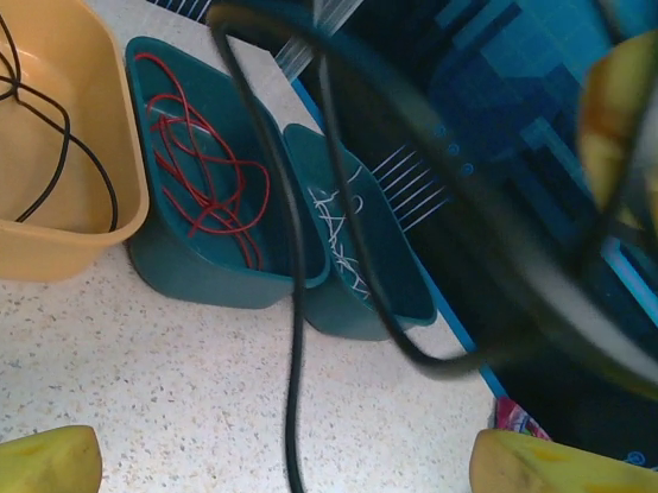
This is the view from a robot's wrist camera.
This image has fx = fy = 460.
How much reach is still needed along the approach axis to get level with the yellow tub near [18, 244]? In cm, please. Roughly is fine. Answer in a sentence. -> The along-axis distance from the fingertips to the yellow tub near [18, 244] works out to 14 cm.
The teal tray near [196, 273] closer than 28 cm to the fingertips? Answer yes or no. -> Yes.
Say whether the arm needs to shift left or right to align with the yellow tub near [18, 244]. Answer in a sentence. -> To reach the yellow tub near [18, 244], the hand has to go left.
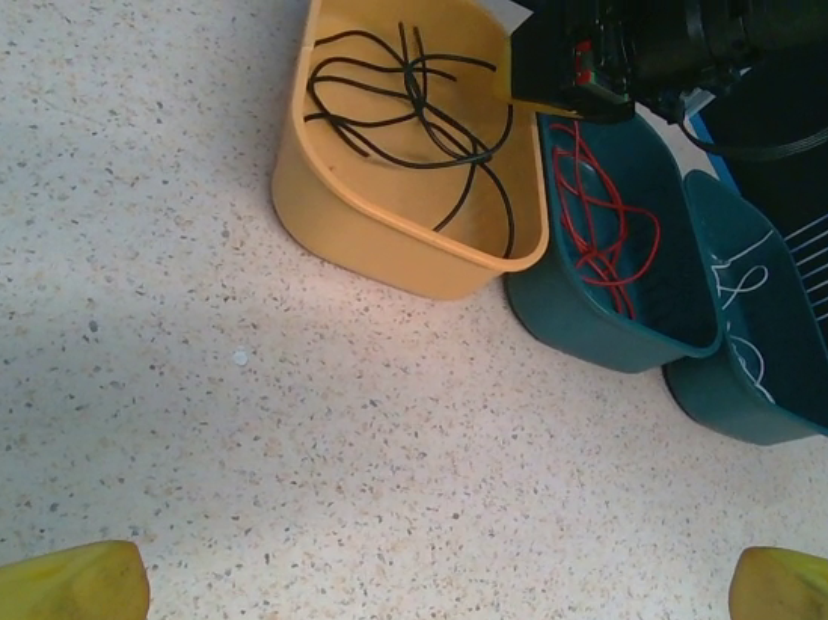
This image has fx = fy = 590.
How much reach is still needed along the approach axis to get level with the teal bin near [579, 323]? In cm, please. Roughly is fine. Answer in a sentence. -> The along-axis distance from the fingertips to the teal bin near [579, 323] works out to 28 cm.
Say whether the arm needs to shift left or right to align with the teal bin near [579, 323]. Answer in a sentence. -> To reach the teal bin near [579, 323], the hand has to go right.
